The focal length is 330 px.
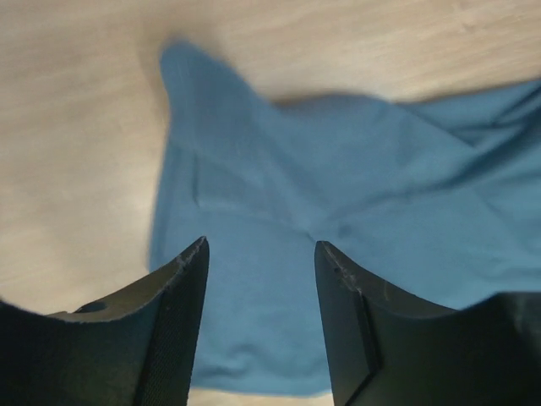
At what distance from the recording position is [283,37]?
232 millimetres

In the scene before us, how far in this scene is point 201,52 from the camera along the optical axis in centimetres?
20.8

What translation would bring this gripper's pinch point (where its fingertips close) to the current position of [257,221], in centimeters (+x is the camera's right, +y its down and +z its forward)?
(-0.9, -0.4, 13.4)

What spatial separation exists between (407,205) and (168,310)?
0.271 meters

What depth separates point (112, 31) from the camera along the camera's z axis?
0.212 metres

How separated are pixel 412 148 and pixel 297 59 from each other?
0.123 metres

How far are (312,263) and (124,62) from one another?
222 millimetres

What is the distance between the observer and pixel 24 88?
0.215m

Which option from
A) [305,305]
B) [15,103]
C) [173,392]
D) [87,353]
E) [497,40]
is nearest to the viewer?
[87,353]

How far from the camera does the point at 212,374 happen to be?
342mm

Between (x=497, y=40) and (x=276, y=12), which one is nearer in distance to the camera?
(x=276, y=12)

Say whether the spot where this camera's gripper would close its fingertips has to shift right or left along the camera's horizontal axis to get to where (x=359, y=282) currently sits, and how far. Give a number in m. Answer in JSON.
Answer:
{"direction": "right", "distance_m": 0.028}

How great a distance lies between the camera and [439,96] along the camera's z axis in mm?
270

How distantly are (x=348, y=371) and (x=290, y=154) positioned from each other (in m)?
0.197

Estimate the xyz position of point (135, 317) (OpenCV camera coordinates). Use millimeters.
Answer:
(-26, 22, 64)

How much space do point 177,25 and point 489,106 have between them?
258mm

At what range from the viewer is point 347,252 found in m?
0.313

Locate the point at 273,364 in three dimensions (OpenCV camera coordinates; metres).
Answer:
(0.002, 0.170, 0.352)

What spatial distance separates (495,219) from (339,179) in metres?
0.179

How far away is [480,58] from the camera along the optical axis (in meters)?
0.264

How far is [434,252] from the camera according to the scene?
33.3 centimetres

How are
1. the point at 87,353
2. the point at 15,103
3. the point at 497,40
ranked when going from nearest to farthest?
the point at 87,353
the point at 15,103
the point at 497,40

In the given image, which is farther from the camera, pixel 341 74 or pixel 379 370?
pixel 341 74

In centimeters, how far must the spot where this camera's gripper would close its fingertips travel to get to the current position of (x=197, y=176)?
12.9

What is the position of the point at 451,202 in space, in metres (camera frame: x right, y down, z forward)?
(0.171, -0.002, 0.312)

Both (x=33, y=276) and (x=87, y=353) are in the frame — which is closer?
(x=87, y=353)

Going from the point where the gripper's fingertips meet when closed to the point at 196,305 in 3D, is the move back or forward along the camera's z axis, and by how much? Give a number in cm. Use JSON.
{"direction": "back", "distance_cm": 3.3}
